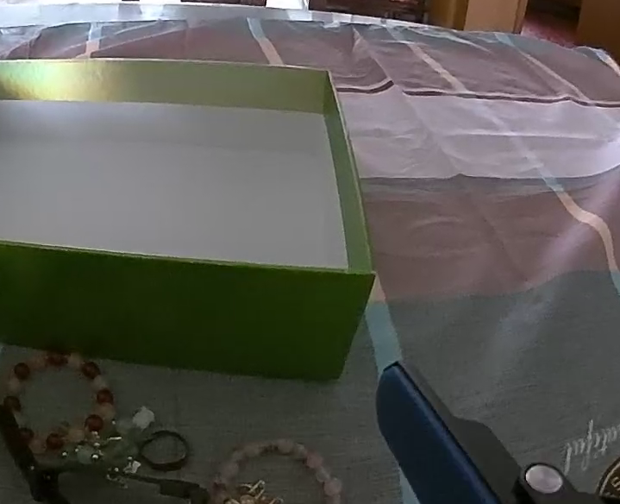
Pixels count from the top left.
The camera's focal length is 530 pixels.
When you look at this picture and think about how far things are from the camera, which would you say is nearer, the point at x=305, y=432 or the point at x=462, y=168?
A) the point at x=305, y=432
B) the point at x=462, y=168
A)
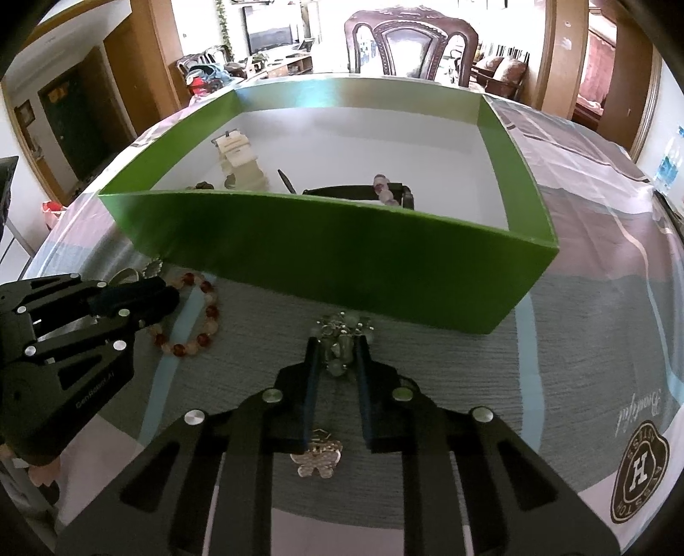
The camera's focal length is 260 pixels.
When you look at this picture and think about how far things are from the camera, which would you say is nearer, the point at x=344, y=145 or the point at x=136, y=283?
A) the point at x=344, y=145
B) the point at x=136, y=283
B)
